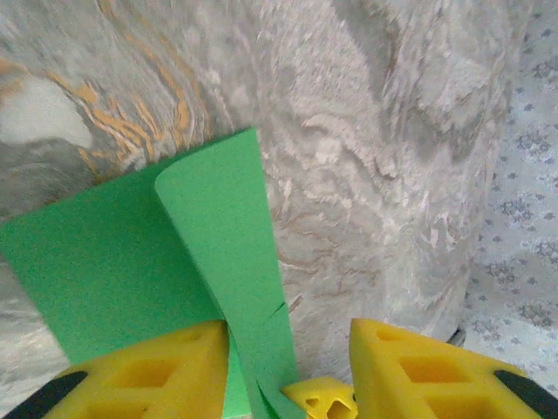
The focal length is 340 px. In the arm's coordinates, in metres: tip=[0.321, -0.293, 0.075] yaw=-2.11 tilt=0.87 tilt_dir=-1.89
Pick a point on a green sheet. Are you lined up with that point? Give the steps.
Green sheet: pixel (163, 249)
Going straight down, the gripper lands at: (177, 278)
Gap right in the image: about -0.005 m
Gap up in the image: about 0.014 m
Image right, in the arm's axes = (cos(yaw), sin(yaw)) = (cos(-2.11), sin(-2.11)) = (-0.513, -0.858)
Image up, in the arm's axes = (-sin(yaw), cos(yaw)) = (0.858, -0.513)
Move = gap right * image right + gap up * image up = -0.005 * (-0.513, -0.858) + 0.014 * (0.858, -0.513) = (0.015, -0.003) m
Target = tip + move = (0.321, -0.293) + (0.015, -0.003) = (0.336, -0.296) m
Length of the move = sqrt(0.015^2 + (-0.003)^2) = 0.015 m
Lined up (within 0.02 m)? 0.015 < 0.02, so yes
